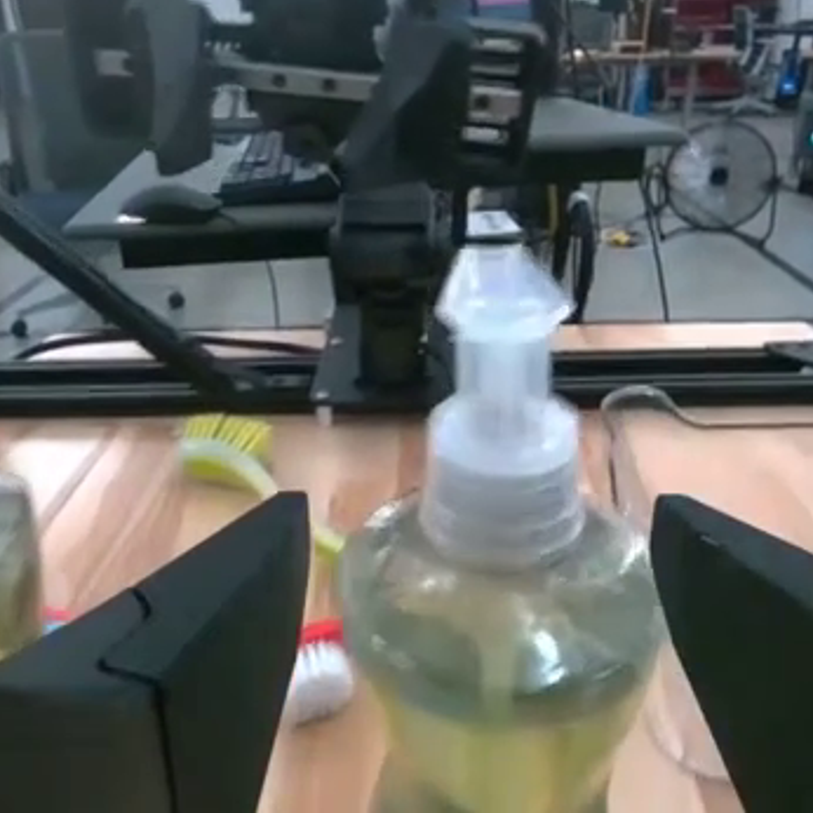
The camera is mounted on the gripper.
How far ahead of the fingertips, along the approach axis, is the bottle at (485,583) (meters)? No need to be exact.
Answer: 0.02
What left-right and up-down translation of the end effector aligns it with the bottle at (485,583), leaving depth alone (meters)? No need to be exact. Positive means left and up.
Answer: 0.00, -0.02
